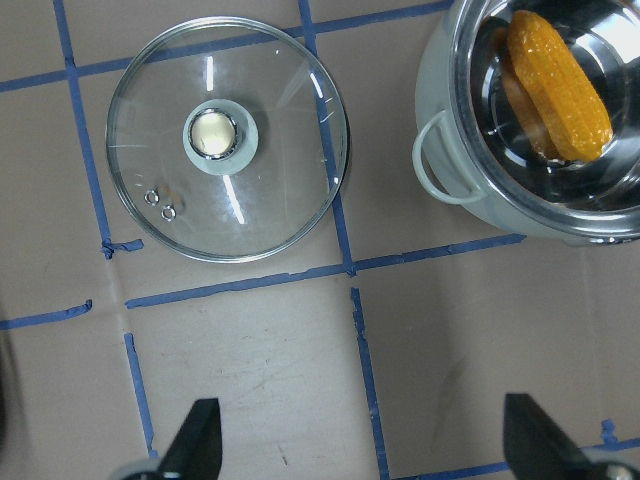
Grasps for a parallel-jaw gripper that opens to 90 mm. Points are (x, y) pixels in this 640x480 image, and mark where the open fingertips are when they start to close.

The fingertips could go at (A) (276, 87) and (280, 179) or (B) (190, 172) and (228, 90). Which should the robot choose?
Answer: B

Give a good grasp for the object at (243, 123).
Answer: [[200, 181], [245, 95]]

